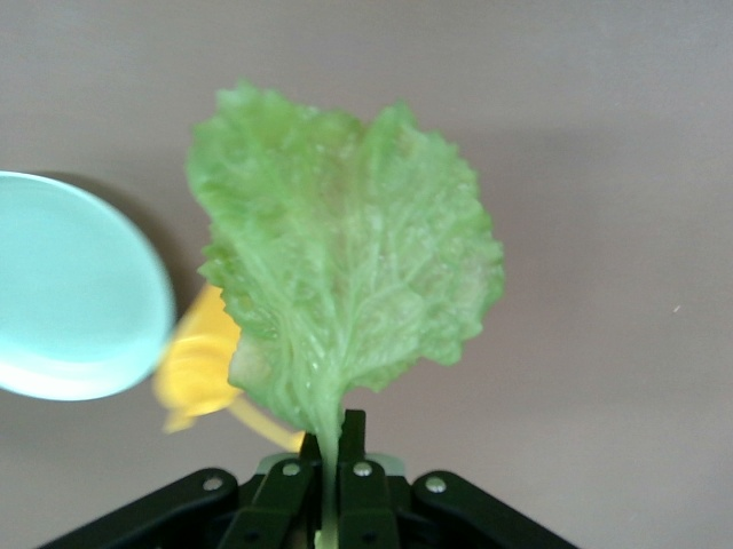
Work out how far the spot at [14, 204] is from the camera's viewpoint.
33 cm
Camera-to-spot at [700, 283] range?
40 cm
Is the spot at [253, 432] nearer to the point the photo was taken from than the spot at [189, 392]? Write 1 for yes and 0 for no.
0
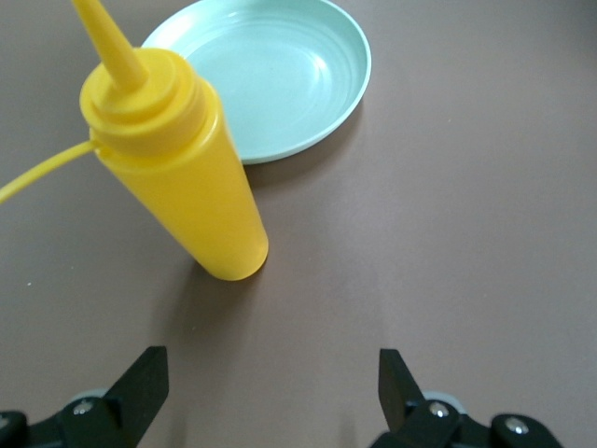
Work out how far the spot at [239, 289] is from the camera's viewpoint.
24 cm
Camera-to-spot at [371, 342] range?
22 cm
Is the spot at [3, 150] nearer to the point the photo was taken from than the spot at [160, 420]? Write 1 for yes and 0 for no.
0
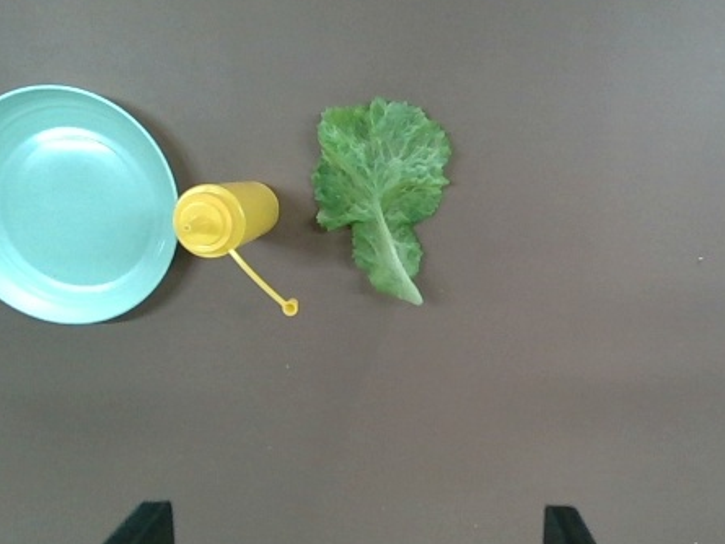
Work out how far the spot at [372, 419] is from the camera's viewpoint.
58 cm
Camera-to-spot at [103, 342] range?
59 cm
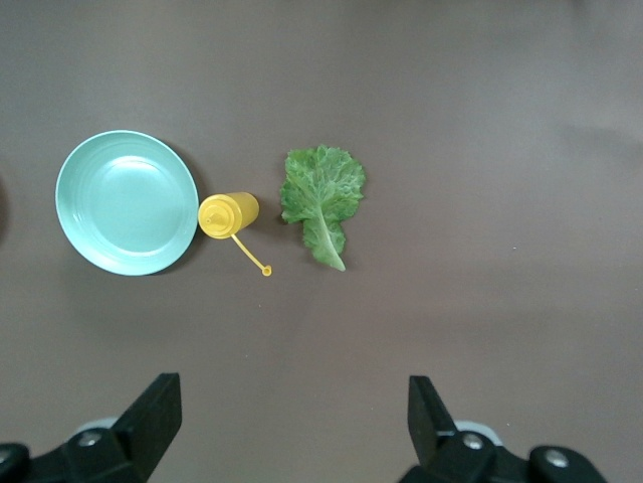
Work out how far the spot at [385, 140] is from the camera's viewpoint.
53 cm
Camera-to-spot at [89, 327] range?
59 cm
